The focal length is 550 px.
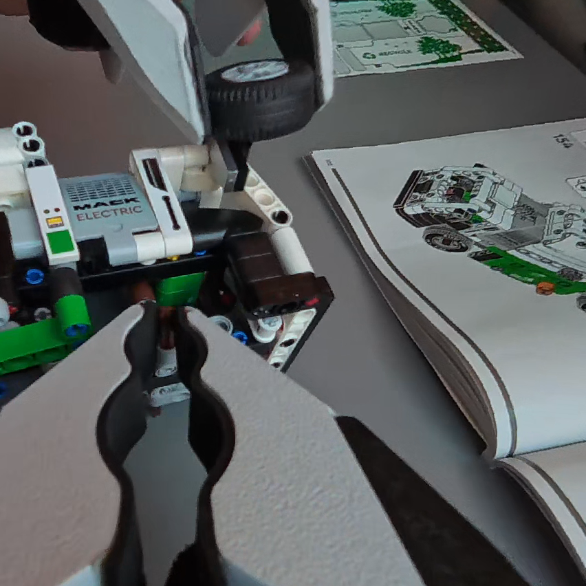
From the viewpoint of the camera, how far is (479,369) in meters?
0.211

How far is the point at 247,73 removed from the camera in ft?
0.503

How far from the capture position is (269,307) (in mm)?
150

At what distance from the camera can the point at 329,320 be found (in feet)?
0.807

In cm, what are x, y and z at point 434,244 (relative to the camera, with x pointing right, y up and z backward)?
(6.0, 1.9, -28.2)

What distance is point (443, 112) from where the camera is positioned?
376mm

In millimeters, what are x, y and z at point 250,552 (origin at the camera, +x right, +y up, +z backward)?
(-6, -34, -69)

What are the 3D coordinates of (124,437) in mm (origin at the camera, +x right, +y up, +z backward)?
(-31, -27, -95)

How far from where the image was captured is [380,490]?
0.271ft

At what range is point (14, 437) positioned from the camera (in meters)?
0.081

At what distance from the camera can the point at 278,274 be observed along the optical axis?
0.156m

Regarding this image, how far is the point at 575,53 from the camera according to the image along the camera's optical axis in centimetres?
43.6
